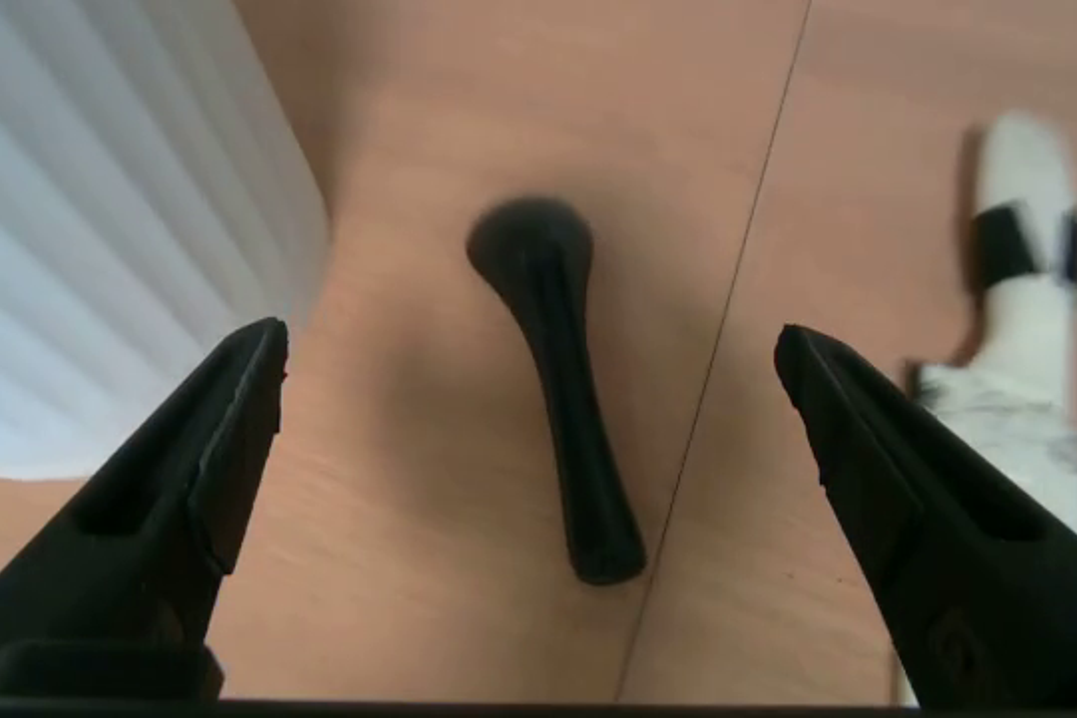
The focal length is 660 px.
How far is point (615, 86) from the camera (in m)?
0.289
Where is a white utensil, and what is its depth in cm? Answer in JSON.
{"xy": [1030, 379], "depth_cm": 19.8}
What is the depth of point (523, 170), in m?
0.264
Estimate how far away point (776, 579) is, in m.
0.181
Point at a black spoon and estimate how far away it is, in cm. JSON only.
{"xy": [561, 419], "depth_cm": 19.9}
